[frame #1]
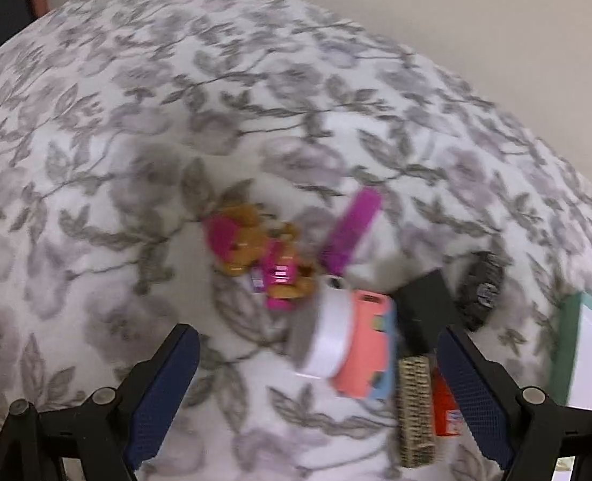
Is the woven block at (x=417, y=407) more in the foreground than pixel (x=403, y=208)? Yes.
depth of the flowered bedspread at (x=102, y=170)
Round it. It's roughly 9 inches from the lens.
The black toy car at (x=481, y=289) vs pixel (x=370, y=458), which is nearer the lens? The nearer one is pixel (x=370, y=458).
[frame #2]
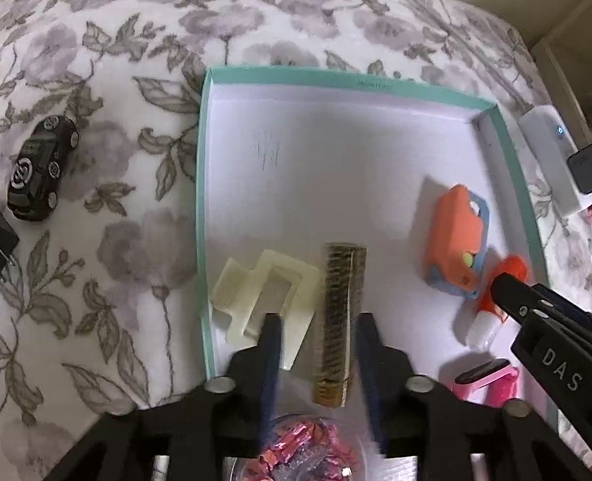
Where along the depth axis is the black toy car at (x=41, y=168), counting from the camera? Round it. That's 6 inches.
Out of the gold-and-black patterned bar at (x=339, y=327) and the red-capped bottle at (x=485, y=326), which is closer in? The gold-and-black patterned bar is nearer the lens.
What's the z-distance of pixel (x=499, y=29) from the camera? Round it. 12 inches from the camera.
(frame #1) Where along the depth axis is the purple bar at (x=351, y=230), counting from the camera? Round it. About 9 inches.
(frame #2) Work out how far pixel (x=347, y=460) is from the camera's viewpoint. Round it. Depth: 5 inches.
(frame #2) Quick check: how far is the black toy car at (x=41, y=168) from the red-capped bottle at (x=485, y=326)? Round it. 11 inches
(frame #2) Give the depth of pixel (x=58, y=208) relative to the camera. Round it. Depth: 7 inches.
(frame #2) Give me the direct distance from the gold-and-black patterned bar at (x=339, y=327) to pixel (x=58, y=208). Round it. 7 inches
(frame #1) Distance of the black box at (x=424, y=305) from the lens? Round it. Its depth is about 8 inches.
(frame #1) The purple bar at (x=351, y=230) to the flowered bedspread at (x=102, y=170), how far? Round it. approx 8 inches
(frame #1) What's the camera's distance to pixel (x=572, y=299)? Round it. Looks like 9 inches.
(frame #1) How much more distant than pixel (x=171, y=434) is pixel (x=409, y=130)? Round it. Pixel (x=409, y=130) sits 5 inches further back.
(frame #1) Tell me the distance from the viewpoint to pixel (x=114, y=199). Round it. Maybe 9 inches.
